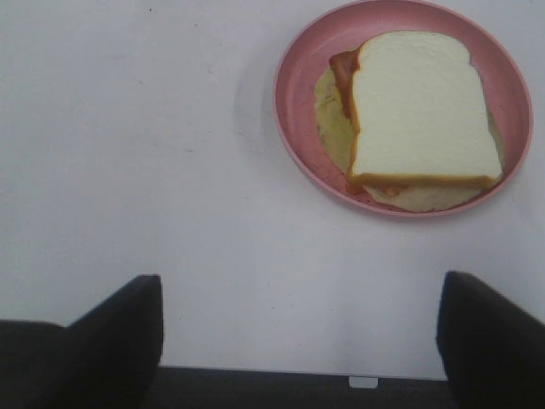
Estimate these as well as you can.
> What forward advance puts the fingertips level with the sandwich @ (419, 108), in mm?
That'd be 250 mm.
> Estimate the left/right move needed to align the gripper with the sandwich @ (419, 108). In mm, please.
94 mm right to line up with the sandwich @ (419, 108).
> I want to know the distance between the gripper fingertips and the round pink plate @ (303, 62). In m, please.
The round pink plate @ (303, 62) is 0.326 m away.
